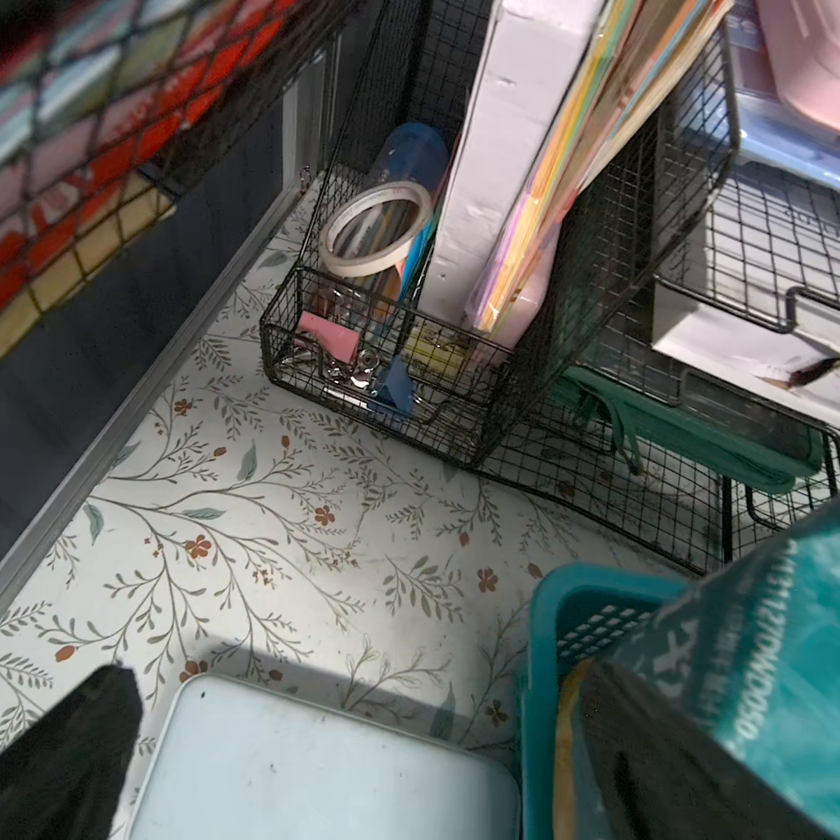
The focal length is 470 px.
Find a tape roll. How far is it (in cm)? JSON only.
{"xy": [379, 229], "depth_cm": 37.7}
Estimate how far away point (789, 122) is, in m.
0.234
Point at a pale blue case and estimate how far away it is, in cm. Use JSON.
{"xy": [323, 763], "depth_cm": 26.5}
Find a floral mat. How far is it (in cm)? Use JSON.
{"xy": [265, 524], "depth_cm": 34.5}
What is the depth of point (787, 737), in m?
0.110
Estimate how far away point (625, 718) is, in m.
0.079
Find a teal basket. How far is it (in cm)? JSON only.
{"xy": [549, 605], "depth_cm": 24.1}
